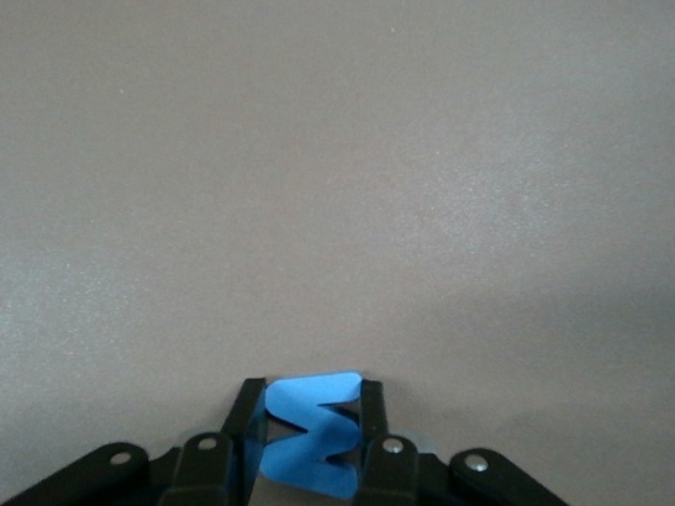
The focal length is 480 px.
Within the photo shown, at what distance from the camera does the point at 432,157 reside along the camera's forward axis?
0.17 metres

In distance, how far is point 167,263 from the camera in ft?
0.54

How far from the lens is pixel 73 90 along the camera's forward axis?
172 millimetres

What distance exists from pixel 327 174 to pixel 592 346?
0.354ft

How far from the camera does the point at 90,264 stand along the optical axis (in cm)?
16.4

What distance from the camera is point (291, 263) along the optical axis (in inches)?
6.45

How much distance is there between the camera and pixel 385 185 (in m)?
0.17

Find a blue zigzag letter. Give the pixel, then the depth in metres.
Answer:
(310, 435), 0.150 metres

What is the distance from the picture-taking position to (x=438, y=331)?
16.1cm

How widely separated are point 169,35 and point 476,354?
159mm

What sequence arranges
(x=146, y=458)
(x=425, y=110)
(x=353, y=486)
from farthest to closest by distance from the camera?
(x=425, y=110)
(x=353, y=486)
(x=146, y=458)

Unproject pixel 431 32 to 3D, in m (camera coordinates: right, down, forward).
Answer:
(0.035, -0.082, 0.175)

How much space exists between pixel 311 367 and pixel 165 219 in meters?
0.07

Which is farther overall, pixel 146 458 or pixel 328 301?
pixel 328 301

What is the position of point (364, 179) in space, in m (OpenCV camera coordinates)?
(0.010, -0.026, 0.168)

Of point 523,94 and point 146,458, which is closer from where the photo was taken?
point 146,458

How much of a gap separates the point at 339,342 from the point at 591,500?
96 mm

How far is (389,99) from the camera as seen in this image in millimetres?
172
